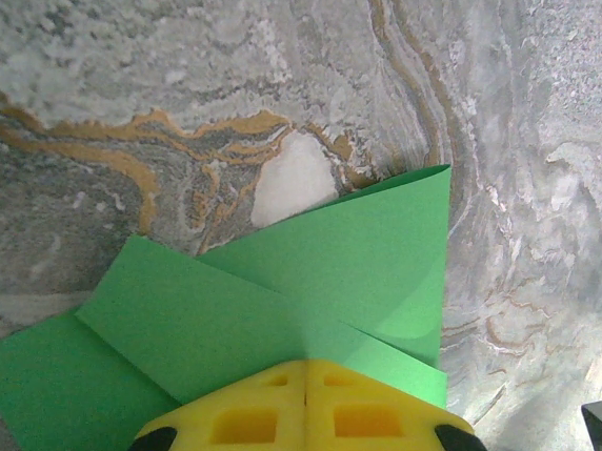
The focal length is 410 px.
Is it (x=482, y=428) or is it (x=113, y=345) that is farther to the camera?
(x=482, y=428)

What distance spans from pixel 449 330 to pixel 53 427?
11.2cm

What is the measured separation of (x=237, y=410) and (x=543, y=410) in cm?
22.4

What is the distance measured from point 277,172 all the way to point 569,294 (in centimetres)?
19.0

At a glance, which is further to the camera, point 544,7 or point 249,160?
point 544,7

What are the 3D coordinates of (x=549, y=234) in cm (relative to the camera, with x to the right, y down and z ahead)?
(9.9, 0.4, 16.4)

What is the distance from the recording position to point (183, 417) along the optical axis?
6.6cm

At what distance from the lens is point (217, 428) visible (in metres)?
0.067

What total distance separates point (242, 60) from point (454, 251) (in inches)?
3.34

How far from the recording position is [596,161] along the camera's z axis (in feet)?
0.575

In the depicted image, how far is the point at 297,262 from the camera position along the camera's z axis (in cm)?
8.1

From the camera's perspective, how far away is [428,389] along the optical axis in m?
0.121

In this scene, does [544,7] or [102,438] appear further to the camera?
[544,7]

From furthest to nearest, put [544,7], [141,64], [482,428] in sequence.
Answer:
[482,428], [544,7], [141,64]

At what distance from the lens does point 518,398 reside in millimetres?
194

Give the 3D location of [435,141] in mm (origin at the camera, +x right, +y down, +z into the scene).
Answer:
(33, -21, 102)

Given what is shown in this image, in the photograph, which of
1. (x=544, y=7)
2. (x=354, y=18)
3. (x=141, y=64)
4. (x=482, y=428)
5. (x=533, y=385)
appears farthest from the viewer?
(x=533, y=385)

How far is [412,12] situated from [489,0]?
0.098ft

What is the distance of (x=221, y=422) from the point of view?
2.70 inches

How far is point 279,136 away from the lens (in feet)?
0.241

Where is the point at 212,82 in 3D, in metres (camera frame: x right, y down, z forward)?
(-0.014, -0.022, 0.063)

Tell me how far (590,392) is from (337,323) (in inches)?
11.52

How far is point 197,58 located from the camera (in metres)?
0.061
